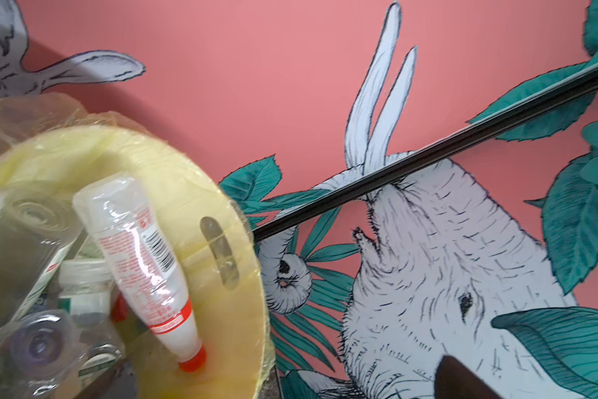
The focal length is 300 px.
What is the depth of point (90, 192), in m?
0.243
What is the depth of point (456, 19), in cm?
41.4
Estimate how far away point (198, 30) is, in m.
0.330
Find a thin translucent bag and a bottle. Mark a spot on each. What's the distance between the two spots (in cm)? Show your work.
Thin translucent bag: at (37, 137), depth ≈ 19.6 cm
Bottle: at (112, 205), depth ≈ 24.8 cm
Gap in the image plane ≈ 4.6 cm
Depth gap = 24.8 - 19.6 = 5.2 cm
Distance = sqrt(gap in the image plane^2 + depth gap^2) = sqrt(4.6^2 + 5.2^2) = 6.9 cm
